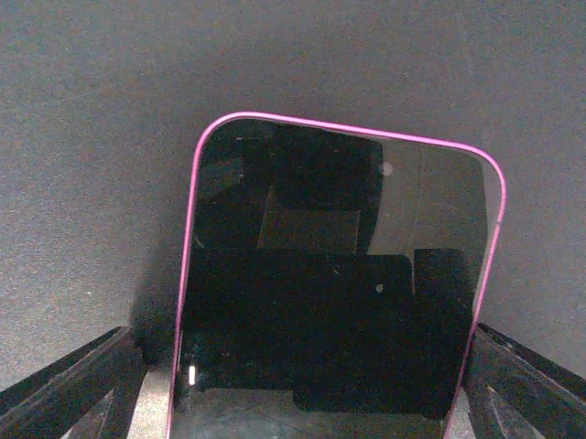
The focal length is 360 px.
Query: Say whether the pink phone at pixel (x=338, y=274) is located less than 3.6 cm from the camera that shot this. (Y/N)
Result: N
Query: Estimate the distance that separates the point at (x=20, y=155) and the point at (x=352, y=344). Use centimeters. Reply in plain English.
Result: It comes to 9.8 cm.
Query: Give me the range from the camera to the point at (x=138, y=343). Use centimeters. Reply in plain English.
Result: It's about 9.6 cm away.
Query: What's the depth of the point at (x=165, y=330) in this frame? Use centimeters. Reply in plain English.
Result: About 9.7 cm.
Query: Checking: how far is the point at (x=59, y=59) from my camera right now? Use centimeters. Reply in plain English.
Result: Its depth is about 8.8 cm.
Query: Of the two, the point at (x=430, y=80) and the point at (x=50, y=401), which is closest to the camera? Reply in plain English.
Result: It looks like the point at (x=50, y=401) is nearer.
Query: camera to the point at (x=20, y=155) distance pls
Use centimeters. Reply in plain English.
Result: Roughly 9.1 cm from the viewpoint.
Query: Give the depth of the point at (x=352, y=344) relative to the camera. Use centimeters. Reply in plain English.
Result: Around 9.0 cm.
